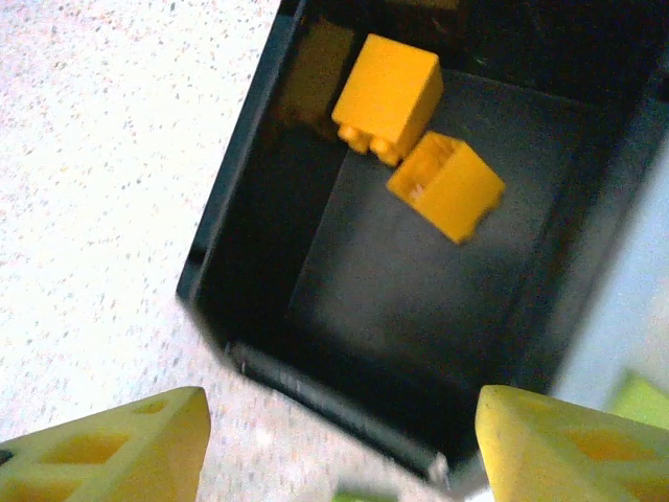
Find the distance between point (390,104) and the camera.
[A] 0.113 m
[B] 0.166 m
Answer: [B]
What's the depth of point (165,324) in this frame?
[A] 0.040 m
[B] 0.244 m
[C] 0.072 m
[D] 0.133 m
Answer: [B]
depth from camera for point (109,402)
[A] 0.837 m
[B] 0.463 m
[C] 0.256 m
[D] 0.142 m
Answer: [C]
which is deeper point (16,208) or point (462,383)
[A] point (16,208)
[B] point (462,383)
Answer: [A]
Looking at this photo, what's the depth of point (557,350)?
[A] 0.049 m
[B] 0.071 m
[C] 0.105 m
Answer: [C]
